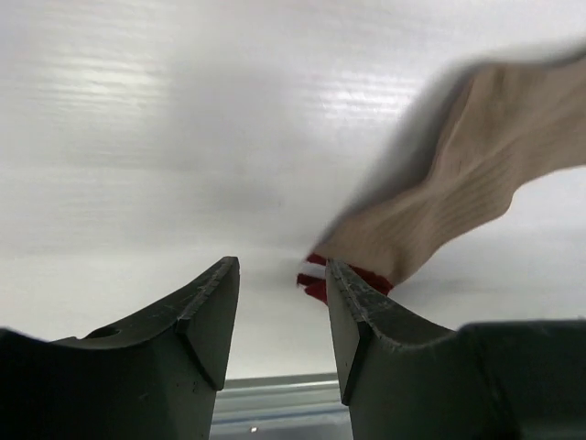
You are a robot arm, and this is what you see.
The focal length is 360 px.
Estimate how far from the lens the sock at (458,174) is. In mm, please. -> 197 millimeters.
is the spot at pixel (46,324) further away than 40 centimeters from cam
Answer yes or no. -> No.
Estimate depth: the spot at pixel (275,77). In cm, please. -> 15.1 centimeters.
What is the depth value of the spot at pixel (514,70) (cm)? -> 16.5 centimeters.
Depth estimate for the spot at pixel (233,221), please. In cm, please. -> 19.8 centimeters.
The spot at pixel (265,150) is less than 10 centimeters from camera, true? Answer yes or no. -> No.
